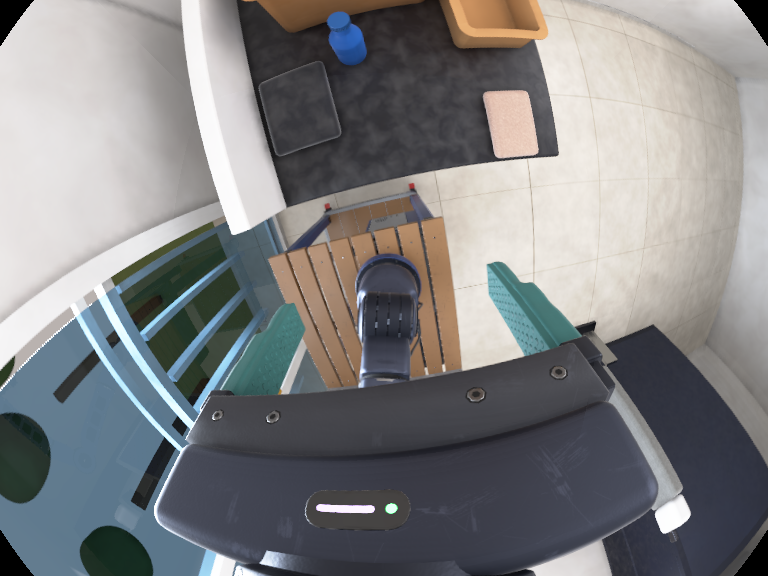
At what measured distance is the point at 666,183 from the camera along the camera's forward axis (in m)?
1.288

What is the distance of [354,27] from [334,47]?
2.48 inches

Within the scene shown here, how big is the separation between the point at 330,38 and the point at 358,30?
0.198 ft

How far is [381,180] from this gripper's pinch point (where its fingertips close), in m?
0.579

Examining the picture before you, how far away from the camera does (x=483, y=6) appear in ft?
1.324

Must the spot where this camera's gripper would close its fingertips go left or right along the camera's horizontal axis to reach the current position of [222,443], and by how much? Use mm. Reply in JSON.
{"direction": "left", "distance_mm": 46}

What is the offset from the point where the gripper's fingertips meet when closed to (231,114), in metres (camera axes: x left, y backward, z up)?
(0.330, -0.286, 0.378)

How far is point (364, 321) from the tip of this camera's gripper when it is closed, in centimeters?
45.7

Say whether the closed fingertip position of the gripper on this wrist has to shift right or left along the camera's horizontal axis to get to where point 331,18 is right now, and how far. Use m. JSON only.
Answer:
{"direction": "left", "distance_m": 0.100}

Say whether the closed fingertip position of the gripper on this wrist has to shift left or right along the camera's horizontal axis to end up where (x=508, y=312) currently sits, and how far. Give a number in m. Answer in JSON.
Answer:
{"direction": "right", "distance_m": 0.053}

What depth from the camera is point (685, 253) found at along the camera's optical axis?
153.8 cm

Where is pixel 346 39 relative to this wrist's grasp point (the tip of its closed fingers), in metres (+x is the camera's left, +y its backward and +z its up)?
(0.079, -0.231, 0.503)

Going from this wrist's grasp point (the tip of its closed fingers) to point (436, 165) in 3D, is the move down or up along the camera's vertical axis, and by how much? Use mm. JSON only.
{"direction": "up", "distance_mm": 315}

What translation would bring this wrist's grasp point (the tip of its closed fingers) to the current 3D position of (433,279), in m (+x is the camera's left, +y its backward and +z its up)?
(-0.151, -0.693, 0.033)

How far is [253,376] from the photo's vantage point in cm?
10.1

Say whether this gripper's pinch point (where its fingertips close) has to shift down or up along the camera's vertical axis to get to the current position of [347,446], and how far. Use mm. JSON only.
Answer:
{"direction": "down", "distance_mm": 27}

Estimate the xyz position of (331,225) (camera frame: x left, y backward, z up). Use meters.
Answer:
(0.289, -1.458, 0.344)

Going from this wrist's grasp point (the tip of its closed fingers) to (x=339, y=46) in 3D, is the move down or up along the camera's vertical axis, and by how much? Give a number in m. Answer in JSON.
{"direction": "up", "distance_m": 0.505}

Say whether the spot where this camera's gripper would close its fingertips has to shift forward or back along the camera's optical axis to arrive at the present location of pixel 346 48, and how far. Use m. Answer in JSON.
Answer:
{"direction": "forward", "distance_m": 0.258}

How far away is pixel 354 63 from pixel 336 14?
0.191 meters
